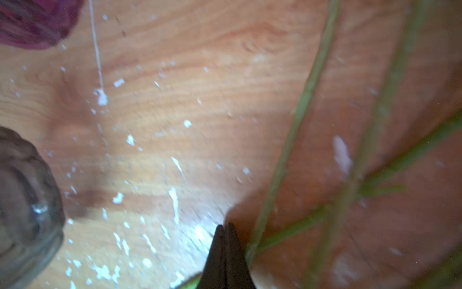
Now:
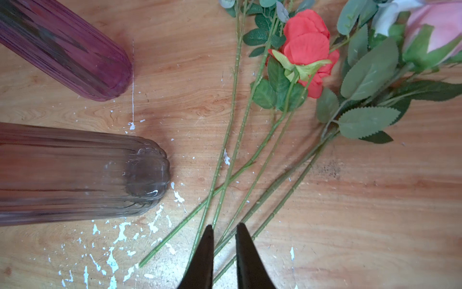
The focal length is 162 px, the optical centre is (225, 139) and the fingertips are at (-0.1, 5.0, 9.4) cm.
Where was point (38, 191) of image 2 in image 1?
out of view
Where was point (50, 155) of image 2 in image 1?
out of view
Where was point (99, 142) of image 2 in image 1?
out of view
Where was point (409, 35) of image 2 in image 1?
out of view
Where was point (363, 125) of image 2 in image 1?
out of view
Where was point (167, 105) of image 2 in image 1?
[166, 37]
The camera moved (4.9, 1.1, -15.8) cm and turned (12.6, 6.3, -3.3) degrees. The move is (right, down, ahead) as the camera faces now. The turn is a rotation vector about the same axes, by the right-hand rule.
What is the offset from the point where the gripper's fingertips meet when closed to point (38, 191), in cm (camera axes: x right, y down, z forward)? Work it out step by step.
Same point in image 1: out of view, so can't triangulate
Depth ≈ 13.6 cm
Right of the camera ≈ -15.8 cm
Down from the camera ≈ 4.1 cm
Offset = (right, down, depth) − fingertips = (-15.8, 4.1, 13.6) − (-0.1, 5.0, 9.4) = (-15.7, -0.9, 4.2) cm
Between the fingers? no
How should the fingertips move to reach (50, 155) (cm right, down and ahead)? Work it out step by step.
Same point in image 1: out of view, so can't triangulate
Depth ≈ 14.3 cm
Right of the camera ≈ -15.6 cm
Down from the camera ≈ 1.3 cm
Offset = (right, down, depth) − fingertips = (-15.6, 1.3, 14.3) − (-0.1, 5.0, 9.4) = (-15.5, -3.7, 4.9) cm
Between the fingers? no
